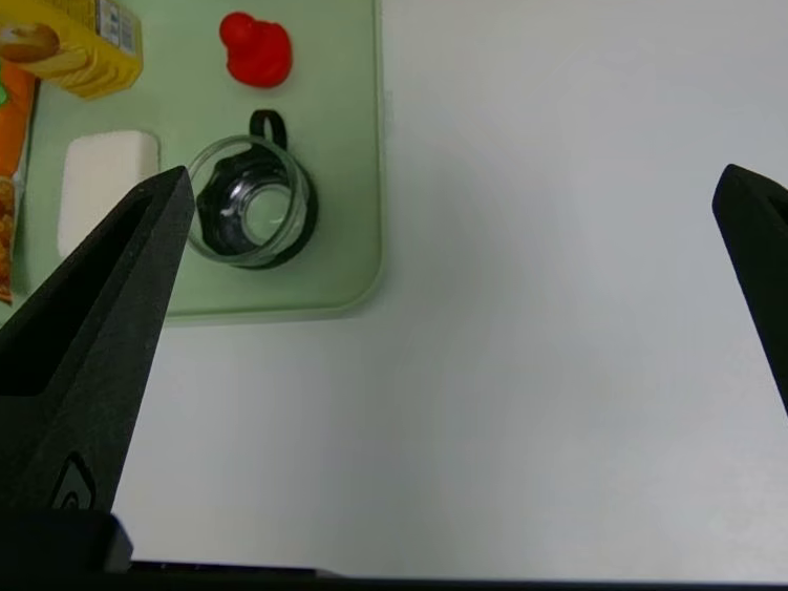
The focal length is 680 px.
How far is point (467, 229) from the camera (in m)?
0.404
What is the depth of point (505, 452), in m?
0.370
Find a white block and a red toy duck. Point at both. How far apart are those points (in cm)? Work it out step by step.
White block: pixel (114, 156), depth ≈ 44.7 cm
Red toy duck: pixel (254, 38), depth ≈ 42.9 cm
Gap in the image plane ≈ 12.0 cm
Depth gap = 44.7 - 42.9 = 1.8 cm
Straight-line distance = sqrt(gap in the image plane^2 + depth gap^2) = sqrt(12.0^2 + 1.8^2) = 12.1 cm
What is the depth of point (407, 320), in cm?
40.1
